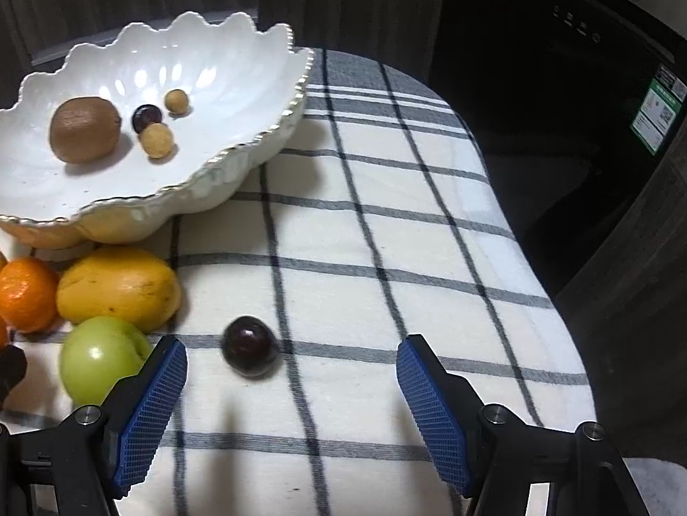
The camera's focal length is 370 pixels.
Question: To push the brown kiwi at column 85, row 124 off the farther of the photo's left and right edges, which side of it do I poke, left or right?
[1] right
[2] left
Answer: [2] left

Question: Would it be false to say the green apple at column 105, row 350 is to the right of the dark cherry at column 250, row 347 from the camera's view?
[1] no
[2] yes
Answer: [2] yes

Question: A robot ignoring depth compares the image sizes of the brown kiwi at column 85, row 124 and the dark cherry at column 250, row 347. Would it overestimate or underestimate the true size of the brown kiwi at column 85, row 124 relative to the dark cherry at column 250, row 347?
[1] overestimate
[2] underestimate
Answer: [2] underestimate

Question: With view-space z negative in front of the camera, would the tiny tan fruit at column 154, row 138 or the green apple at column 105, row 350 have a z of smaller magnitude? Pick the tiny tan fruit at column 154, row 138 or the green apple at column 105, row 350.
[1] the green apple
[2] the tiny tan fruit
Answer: [1] the green apple

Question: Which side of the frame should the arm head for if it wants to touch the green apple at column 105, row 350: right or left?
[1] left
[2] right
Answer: [1] left

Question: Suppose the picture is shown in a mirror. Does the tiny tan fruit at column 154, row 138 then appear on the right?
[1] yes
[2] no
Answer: [1] yes

